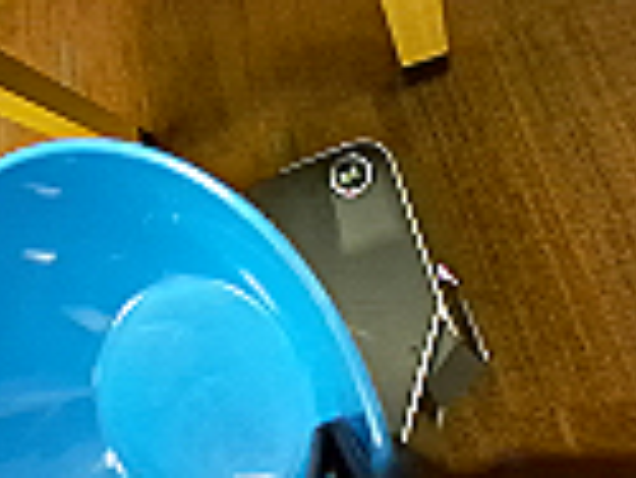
the round blue plastic bowl @ (109, 343) range from camera ... 18.8cm
the yellow table leg @ (414, 33) range from camera ... 72.9cm
the surface at (175, 119) range from camera ... 109.9cm
the surface at (572, 88) range from camera ... 77.9cm
